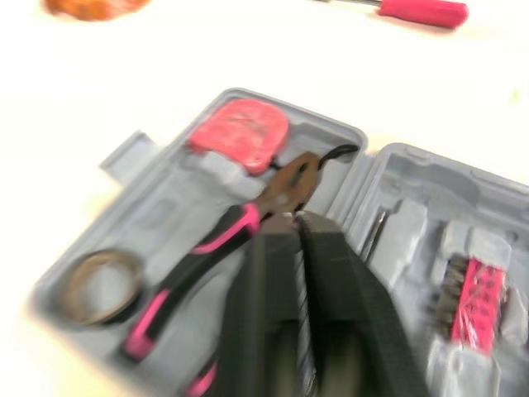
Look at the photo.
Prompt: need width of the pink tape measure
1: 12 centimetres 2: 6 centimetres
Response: 2

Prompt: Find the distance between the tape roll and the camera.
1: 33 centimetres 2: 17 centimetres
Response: 2

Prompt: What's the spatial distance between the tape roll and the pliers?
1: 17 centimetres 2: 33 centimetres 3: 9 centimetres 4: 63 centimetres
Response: 3

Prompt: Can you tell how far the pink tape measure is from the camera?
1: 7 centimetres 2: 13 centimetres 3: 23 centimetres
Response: 3

